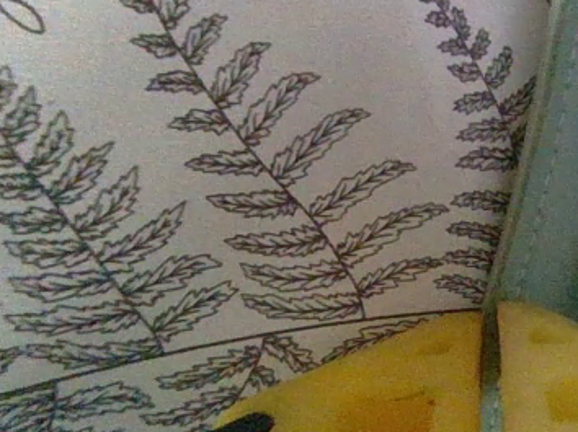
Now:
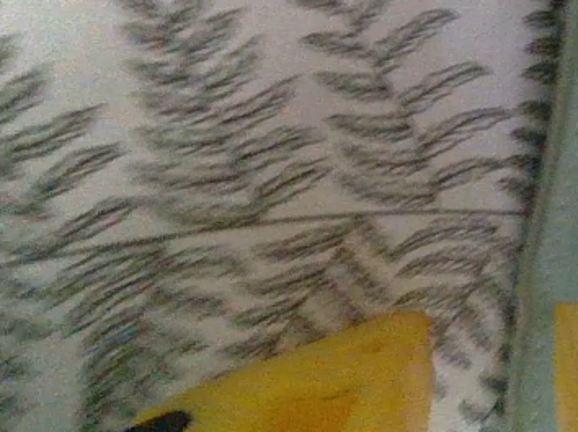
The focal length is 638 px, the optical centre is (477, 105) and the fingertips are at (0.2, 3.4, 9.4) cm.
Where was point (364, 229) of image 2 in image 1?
[283, 345]
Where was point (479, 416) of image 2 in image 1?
out of view
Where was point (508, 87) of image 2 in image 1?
[440, 180]
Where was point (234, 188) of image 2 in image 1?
[128, 323]
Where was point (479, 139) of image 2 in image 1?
[409, 239]
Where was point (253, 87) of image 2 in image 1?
[137, 219]
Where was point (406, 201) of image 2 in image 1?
[328, 313]
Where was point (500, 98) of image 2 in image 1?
[431, 193]
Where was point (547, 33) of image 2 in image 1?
[486, 115]
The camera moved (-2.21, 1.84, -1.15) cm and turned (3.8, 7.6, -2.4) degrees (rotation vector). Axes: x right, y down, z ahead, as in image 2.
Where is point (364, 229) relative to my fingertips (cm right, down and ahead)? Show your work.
Same point in image 1: (283, 345)
Lens distortion: small
With the camera's turn undone = (283, 345) rotated by (-3.8, -7.6, 2.4) degrees = (167, 398)
Shift in x = 167 - 364 = -197 px
Pixels from centre = 167 - 477 = -310 px
Depth = (focal length * move right - pixels from centre * move ahead) / shift = (638 * (-2.21) - (-310) * (-1.15)) / (-197) = (-1409.98 - 356.5) / (-197) = -1766.48 / (-197) = 9.0 cm
Right of the camera = (x - centre x) * depth / focal length = (364 - 477) * 9.0 / 638 = -1.6 cm
Down from the camera = (y - centre y) * depth / focal length = (229 - 105) * 9.0 / 638 = 1.7 cm
From the fingertips = (right, down, depth) - fingertips = (-1.6, 1.7, 9.0) - (0.2, 3.4, 9.4) = (-1.8, -1.7, -0.4) cm
Between the fingers? maybe
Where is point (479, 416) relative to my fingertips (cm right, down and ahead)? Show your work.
Same point in image 1: out of view, so can't triangulate
Depth: about 10.2 cm
Right of the camera = (x - centre x) * depth / focal length = (479 - 477) * 10.2 / 638 = 0.0 cm
Down from the camera = (y - centre y) * depth / focal length = (416 - 105) * 10.2 / 638 = 5.0 cm
From the fingertips = (right, down, depth) - fingertips = (0.0, 5.0, 10.2) - (0.2, 3.4, 9.4) = (-0.2, 1.6, 0.8) cm
Between the fingers? maybe
